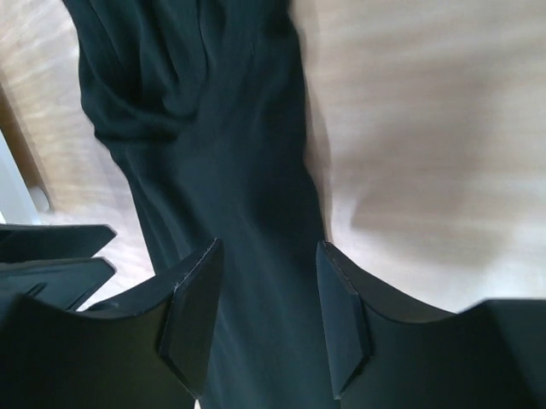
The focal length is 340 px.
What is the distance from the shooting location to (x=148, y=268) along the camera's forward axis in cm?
30.0

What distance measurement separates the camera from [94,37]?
0.192m

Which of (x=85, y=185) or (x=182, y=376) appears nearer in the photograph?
(x=182, y=376)

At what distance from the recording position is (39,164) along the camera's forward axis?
14.10 inches

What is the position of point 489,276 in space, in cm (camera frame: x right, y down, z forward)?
(8.2, 2.8, 12.7)

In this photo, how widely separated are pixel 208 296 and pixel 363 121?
8.8 cm

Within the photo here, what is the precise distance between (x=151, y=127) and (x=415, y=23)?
146mm

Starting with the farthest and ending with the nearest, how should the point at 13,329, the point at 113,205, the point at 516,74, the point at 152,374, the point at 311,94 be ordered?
1. the point at 113,205
2. the point at 311,94
3. the point at 516,74
4. the point at 152,374
5. the point at 13,329

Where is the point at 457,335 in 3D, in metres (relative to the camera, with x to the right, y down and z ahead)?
(0.022, 0.016, 0.040)

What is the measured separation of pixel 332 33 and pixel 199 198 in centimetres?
11.4

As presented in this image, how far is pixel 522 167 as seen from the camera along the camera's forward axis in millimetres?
107

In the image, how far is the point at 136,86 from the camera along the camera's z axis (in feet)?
0.633

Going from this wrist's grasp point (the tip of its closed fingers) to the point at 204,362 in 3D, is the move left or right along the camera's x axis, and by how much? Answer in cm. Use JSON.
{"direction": "left", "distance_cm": 2.0}

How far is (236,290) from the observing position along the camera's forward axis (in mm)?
208

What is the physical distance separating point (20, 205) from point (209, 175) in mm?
300

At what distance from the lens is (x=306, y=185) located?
15.7 centimetres

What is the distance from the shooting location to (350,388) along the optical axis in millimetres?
81

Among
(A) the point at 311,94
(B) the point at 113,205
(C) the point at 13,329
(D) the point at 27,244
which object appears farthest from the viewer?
(B) the point at 113,205

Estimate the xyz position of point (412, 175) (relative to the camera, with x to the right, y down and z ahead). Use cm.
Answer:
(5.3, -1.1, 12.9)

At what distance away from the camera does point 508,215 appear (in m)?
0.115

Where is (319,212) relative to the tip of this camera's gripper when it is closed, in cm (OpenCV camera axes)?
(2.4, -1.4, 1.1)

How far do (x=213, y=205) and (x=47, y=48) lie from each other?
0.196m

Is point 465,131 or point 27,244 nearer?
point 465,131

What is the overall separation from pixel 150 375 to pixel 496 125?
0.394ft

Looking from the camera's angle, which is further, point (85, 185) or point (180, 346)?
point (85, 185)

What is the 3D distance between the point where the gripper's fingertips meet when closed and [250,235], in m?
0.033

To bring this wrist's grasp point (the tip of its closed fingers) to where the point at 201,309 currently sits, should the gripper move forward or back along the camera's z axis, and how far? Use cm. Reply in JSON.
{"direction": "back", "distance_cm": 4.8}
